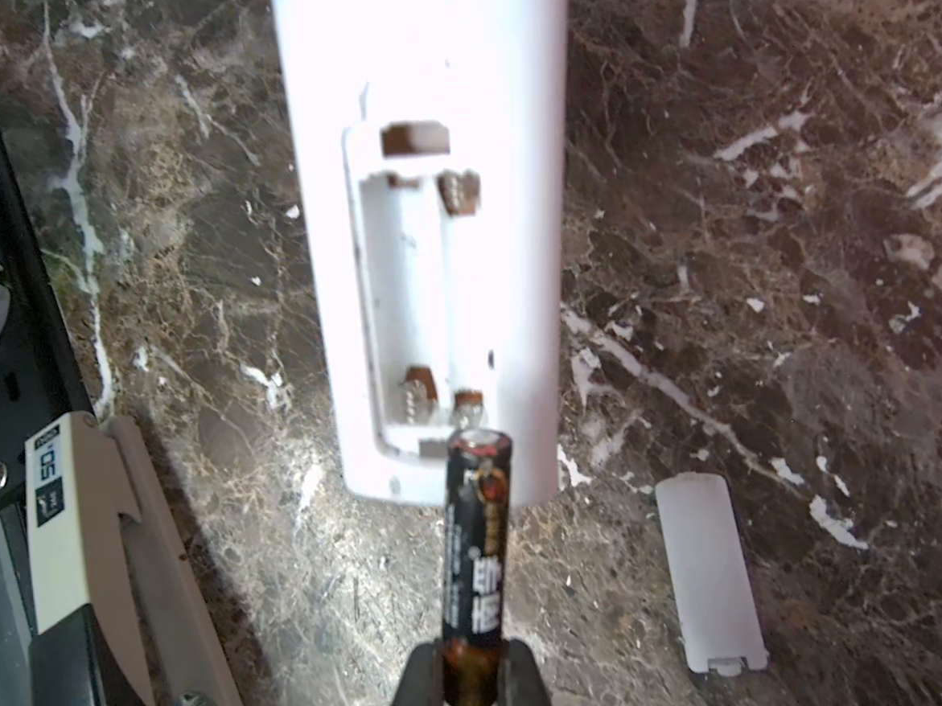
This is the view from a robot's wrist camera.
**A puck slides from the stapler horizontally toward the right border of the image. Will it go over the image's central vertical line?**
yes

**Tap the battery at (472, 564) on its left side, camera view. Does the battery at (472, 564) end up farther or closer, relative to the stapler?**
farther

